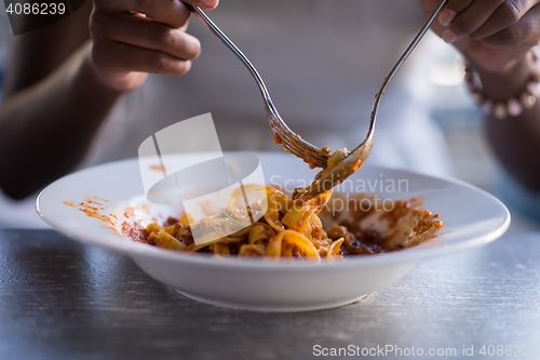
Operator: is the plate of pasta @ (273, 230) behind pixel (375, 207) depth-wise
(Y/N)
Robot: N
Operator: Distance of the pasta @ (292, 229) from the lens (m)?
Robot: around 0.32 meters
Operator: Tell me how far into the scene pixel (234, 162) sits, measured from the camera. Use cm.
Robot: around 43 centimeters
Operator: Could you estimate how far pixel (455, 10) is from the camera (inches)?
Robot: around 14 inches
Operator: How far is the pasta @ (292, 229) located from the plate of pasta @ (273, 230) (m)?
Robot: around 0.01 meters
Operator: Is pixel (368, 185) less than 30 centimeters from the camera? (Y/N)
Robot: N
